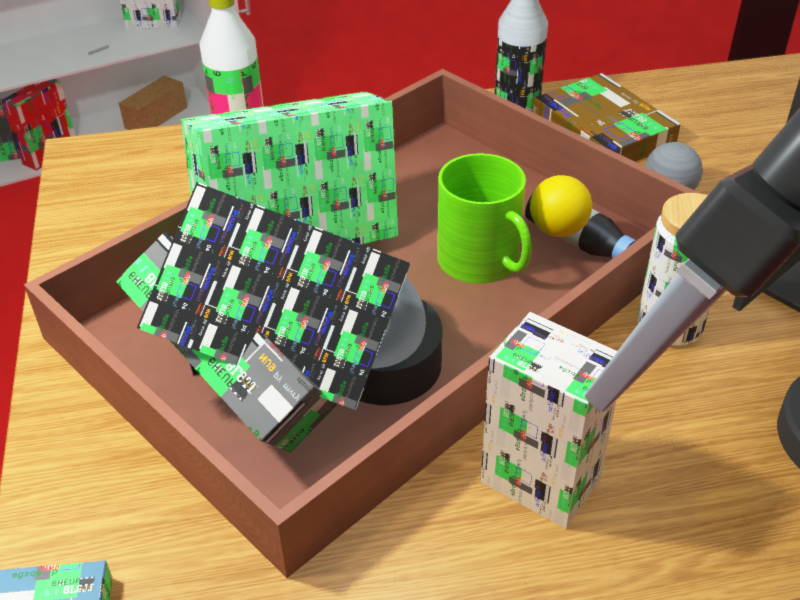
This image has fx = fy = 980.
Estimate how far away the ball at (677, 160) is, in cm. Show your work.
True span ≈ 6.2 cm
Endpoints: (654, 149), (702, 173)
Apparent span = √((702 − 654)² + (173 − 149)²) = 54 px
Distance = focal length × true span ÷ apparent span = 980 × 6.2 ÷ 54 = 112.5 cm
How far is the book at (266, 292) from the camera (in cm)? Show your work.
True span ≈ 20.3 cm
Endpoints: (167, 255), (382, 336)
Apparent span = √((382 − 167)² + (336 − 255)²) = 230 px
Distance = focal length × true span ÷ apparent span = 980 × 20.3 ÷ 230 = 86.5 cm
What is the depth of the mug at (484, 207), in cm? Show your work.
True span ≈ 14.0 cm
Endpoints: (484, 154), (484, 282)
Apparent span = 282 − 154 = 128 px
Distance = focal length × true span ÷ apparent span = 980 × 14.0 ÷ 128 = 107.2 cm
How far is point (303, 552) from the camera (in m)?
0.806
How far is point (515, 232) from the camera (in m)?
1.047
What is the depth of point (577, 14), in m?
3.440
